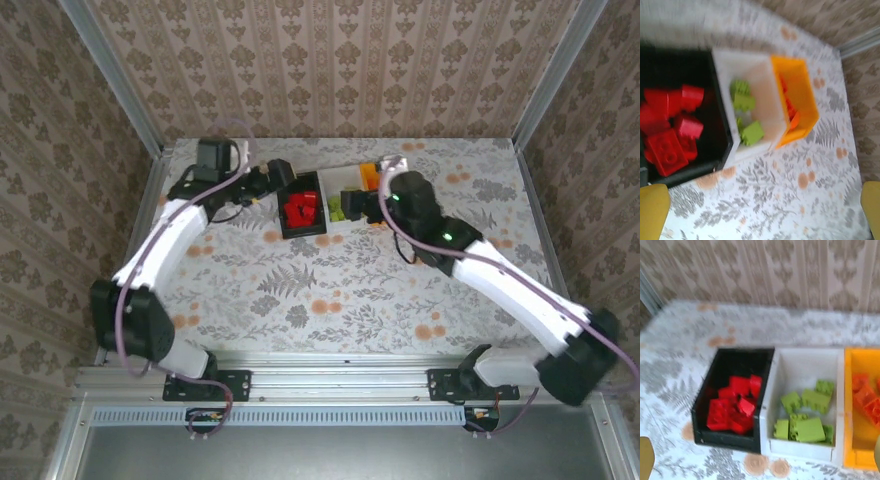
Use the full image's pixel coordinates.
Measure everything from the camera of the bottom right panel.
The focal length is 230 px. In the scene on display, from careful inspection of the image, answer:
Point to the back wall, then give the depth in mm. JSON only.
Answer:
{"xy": [835, 262], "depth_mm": 474}

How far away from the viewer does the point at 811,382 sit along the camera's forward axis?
43.9 cm

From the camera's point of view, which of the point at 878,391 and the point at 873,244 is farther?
the point at 873,244

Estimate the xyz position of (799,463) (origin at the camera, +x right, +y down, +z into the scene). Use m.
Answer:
(0.062, 0.164, 0.355)

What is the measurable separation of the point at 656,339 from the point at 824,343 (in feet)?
1.559

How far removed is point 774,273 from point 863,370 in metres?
0.317

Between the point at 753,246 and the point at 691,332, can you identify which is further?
the point at 691,332

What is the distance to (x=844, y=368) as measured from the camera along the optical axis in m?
0.357

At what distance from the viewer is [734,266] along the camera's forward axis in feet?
1.900

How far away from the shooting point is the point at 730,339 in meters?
0.583

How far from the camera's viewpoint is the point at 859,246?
43.3 centimetres

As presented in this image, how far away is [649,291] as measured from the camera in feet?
2.525

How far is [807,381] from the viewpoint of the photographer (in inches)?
17.45

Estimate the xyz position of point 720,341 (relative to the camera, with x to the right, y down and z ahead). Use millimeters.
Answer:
(-103, -48, 588)

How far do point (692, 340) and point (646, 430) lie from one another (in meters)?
0.257

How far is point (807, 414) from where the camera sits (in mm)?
396

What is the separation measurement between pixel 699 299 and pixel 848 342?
481 mm

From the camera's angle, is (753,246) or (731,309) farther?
(731,309)
